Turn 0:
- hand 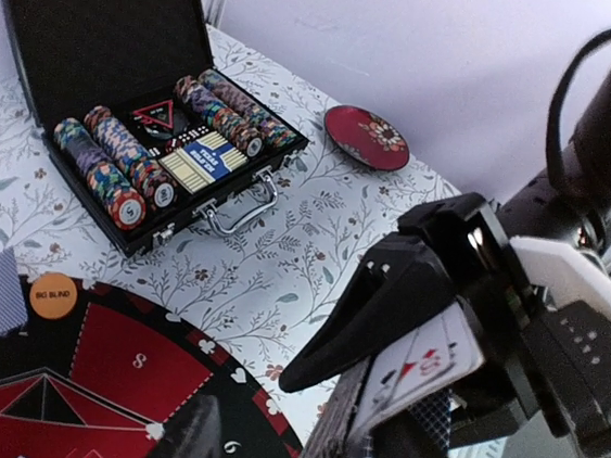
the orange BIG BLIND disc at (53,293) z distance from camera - 11.4 inches.
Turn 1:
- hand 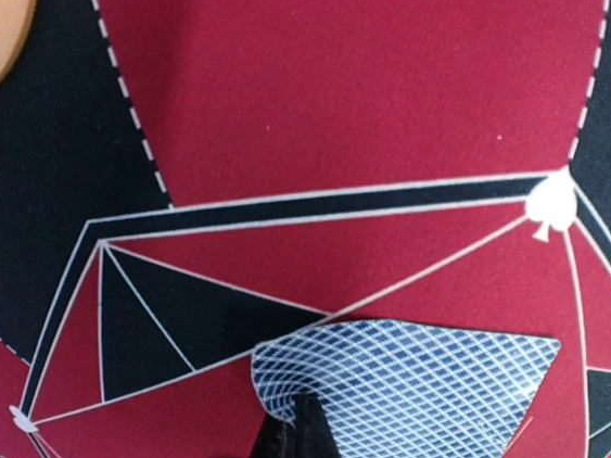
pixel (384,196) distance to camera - 2.9 inches.
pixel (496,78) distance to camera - 2.6 inches.
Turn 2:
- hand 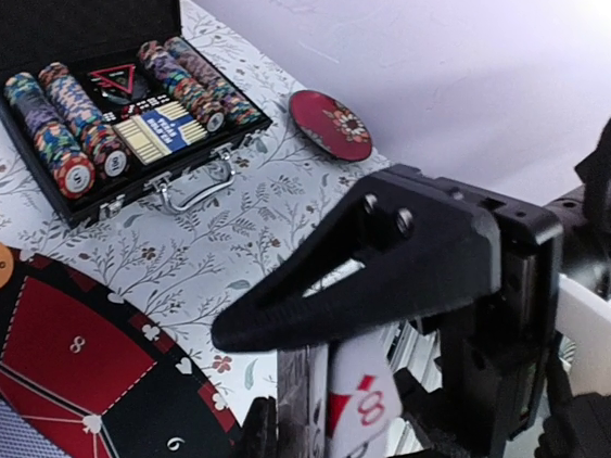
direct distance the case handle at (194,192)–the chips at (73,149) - 5.6 inches.
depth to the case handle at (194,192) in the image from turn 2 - 15.5 inches.
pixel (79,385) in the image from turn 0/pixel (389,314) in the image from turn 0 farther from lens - Pixel (79,385) in the image from turn 0.
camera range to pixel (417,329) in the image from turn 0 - 4.8 inches.
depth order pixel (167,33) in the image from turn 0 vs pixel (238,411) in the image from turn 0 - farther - Pixel (167,33) in the image from turn 0.
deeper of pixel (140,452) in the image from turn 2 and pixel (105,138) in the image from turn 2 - Pixel (105,138) in the image from turn 2.
